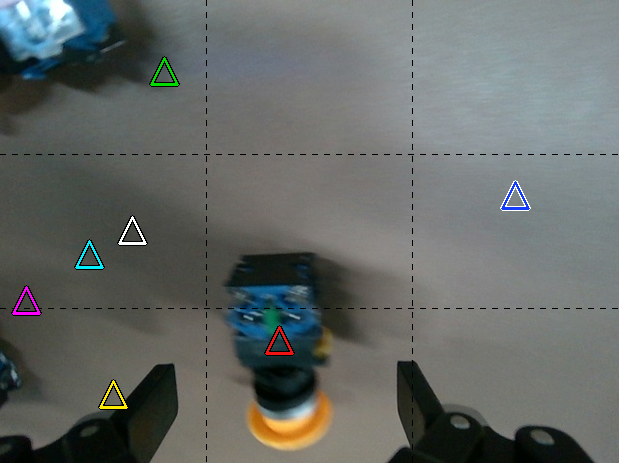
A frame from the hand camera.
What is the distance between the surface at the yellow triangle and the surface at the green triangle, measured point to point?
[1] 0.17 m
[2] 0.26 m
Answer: 1
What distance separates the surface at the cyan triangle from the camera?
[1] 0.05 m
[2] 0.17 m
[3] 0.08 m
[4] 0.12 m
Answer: 2
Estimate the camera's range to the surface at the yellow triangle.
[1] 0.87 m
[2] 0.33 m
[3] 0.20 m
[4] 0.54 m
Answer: 3
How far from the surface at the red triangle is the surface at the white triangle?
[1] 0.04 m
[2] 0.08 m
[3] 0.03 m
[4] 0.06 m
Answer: 2
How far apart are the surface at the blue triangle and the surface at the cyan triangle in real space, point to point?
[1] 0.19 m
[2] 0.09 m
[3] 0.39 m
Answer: 1
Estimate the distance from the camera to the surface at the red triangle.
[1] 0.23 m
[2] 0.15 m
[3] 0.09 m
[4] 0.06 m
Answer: 2
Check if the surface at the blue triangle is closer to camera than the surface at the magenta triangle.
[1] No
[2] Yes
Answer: 2
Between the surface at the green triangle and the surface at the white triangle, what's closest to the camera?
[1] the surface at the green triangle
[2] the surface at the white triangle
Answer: 1
